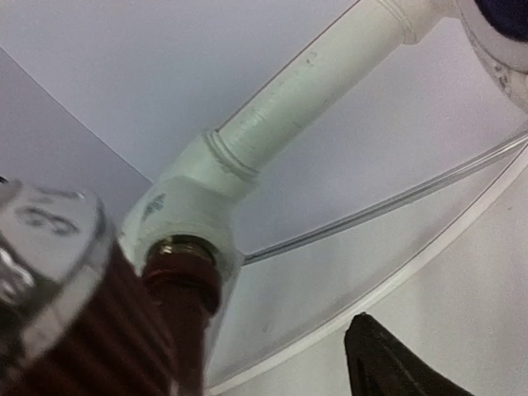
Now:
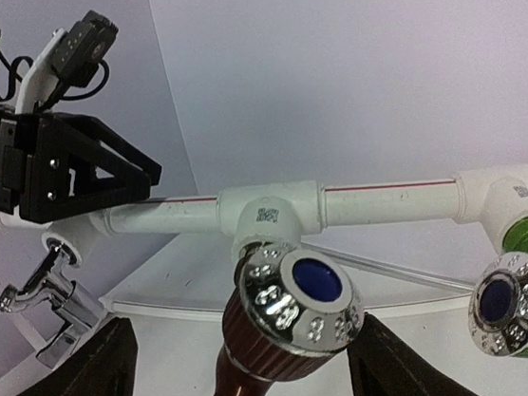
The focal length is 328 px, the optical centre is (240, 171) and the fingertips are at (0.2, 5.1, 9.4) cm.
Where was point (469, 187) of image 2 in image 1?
out of view
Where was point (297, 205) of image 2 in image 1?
[193, 172]
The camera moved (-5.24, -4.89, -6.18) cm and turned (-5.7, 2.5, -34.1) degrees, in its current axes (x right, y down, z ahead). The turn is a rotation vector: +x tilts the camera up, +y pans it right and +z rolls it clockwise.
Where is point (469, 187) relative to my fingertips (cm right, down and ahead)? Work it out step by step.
Match in image 1: out of view, so can't triangulate
Depth by eye ≈ 16.2 cm
Right of the camera ≈ 13.6 cm
Down from the camera ≈ 0.9 cm
From the fingertips = (right, down, depth) - fingertips = (13.6, 0.9, 16.2) - (0.2, 5.1, 9.4) = (13.4, -4.2, 6.8) cm
Between the fingers? no
